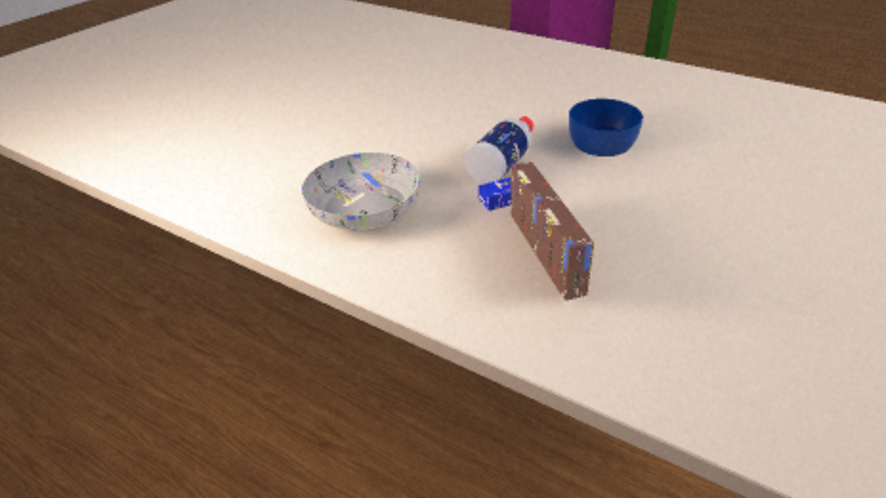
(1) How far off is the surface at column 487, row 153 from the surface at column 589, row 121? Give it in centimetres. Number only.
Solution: 27
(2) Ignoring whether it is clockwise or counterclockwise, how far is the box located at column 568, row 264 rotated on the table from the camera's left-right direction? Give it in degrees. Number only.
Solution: 75
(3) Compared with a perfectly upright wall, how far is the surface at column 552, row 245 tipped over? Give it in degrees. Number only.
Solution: 1
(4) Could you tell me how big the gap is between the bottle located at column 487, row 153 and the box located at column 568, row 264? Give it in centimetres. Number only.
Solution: 7
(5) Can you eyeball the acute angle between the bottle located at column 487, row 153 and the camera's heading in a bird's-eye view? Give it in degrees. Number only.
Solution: 34
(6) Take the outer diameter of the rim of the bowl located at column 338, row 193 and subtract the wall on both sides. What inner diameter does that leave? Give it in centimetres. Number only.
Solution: 17
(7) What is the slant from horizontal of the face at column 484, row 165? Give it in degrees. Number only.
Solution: 90
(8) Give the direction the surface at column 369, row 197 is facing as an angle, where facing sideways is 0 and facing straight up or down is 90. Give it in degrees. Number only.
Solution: 90
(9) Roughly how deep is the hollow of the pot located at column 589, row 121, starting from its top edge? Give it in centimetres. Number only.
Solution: 5
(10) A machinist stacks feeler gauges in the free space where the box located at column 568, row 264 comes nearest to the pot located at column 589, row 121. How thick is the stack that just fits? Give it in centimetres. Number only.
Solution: 19
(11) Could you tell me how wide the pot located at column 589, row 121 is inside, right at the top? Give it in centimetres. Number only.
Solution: 12
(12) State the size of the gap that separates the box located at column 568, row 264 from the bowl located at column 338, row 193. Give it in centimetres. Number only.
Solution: 13
